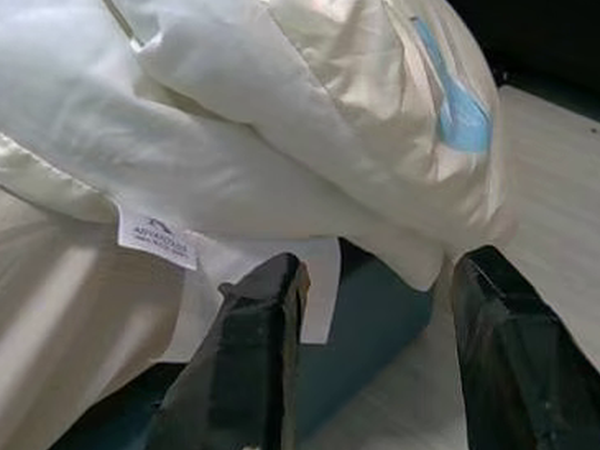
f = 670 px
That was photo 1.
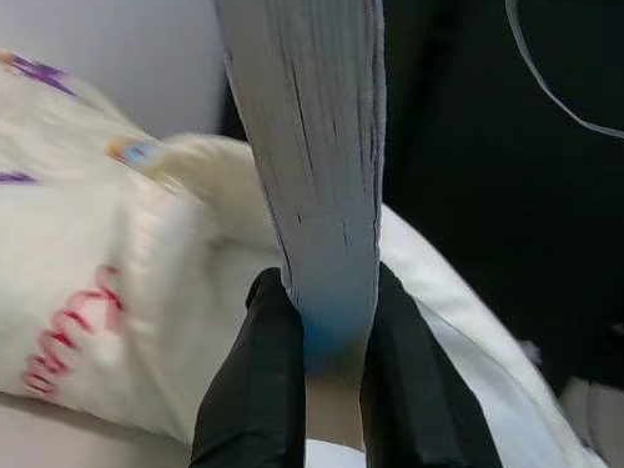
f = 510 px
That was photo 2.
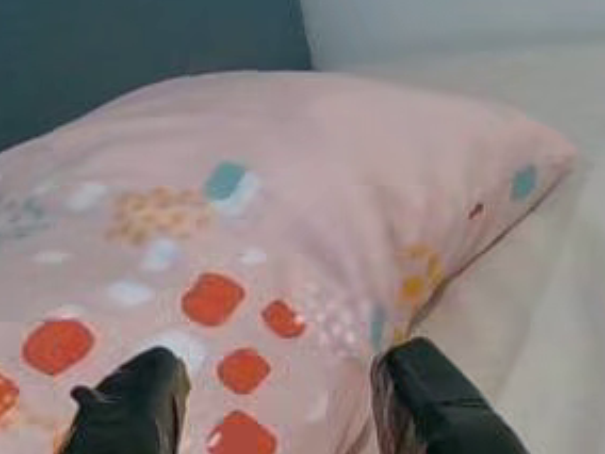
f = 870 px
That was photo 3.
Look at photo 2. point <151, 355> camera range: 11.6 in
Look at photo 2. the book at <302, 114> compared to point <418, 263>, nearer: the book at <302, 114>
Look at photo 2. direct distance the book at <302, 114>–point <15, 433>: 13.2 in
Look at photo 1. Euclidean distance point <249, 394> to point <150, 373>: 14.8 in
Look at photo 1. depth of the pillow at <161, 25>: 10.3 in
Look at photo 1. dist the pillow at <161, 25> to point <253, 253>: 5.2 in
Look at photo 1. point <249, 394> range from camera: 2.8 in
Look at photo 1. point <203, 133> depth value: 11.7 in
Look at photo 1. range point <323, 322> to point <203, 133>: 6.7 in
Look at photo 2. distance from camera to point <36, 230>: 12.6 in
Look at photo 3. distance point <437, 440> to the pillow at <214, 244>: 13.5 in
